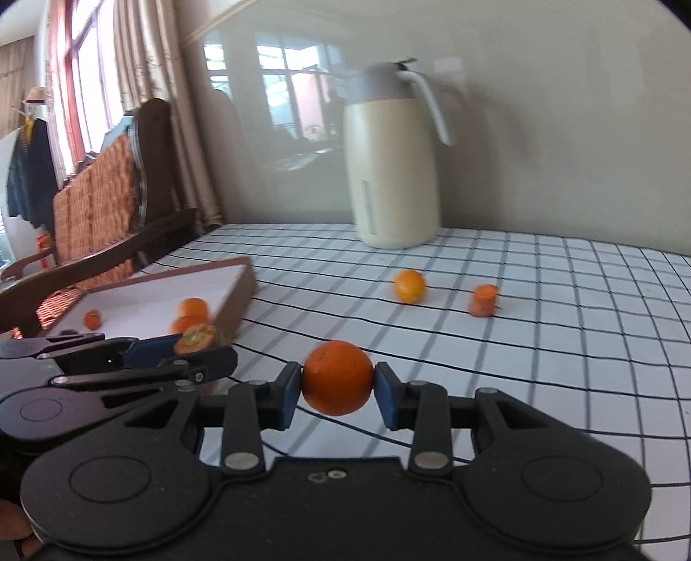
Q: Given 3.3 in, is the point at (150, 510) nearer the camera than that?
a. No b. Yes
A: b. Yes
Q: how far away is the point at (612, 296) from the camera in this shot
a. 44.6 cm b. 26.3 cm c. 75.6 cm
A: b. 26.3 cm
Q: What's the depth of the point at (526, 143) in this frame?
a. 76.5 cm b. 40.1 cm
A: b. 40.1 cm
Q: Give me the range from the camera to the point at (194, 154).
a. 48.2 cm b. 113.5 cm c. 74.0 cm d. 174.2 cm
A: c. 74.0 cm
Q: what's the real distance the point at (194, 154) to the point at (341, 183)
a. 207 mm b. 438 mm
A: b. 438 mm
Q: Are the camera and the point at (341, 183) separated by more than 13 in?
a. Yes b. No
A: a. Yes
